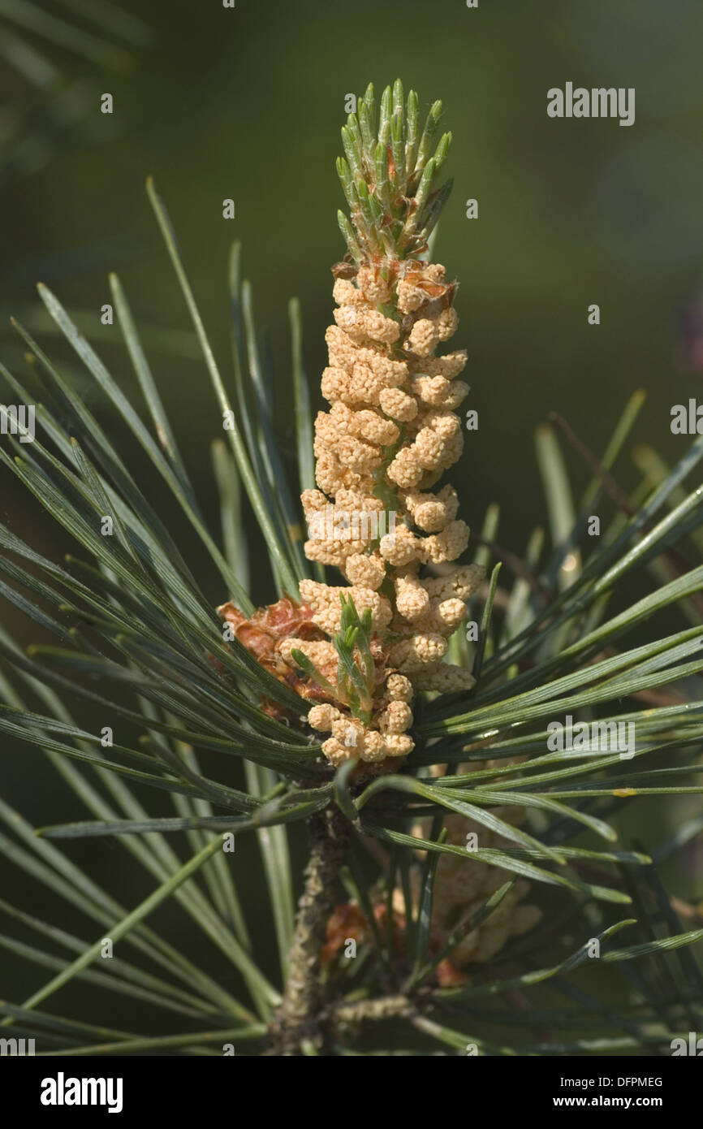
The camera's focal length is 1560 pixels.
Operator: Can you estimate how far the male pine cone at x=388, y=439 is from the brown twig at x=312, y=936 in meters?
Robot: Just about 0.061 m.
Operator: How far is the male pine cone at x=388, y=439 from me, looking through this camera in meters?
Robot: About 0.164 m.
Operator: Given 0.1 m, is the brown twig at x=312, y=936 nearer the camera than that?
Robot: nope
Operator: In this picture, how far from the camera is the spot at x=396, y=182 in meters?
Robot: 0.163 m.
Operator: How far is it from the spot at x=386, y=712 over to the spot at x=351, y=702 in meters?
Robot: Roughly 0.004 m in a straight line.
